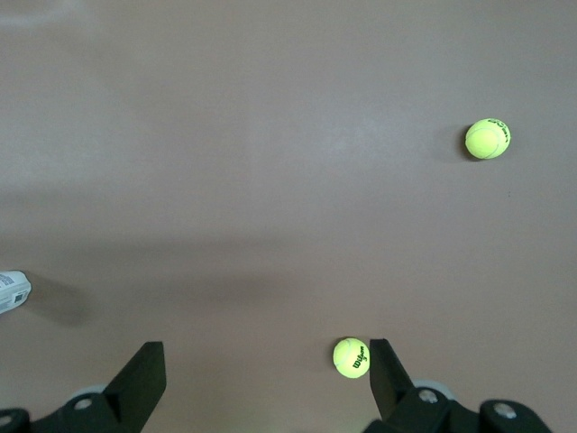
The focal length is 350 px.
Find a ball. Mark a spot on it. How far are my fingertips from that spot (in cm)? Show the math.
Where the fingertips would meet: pixel (267, 345), depth ≈ 16.4 cm
Ball: pixel (488, 139), depth ≈ 56.3 cm
Forward = object depth - fingertip depth = 56.3 - 16.4 = 39.9 cm
Right of the fingertips ≈ 33.2 cm
Down from the fingertips ≈ -18.8 cm
Total distance = √(forward² + right² + down²) = √(39.9² + 33.2² + (-18.8)²) = 55.2 cm
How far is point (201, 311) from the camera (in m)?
0.678
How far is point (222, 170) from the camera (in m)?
0.641
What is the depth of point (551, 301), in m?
0.646
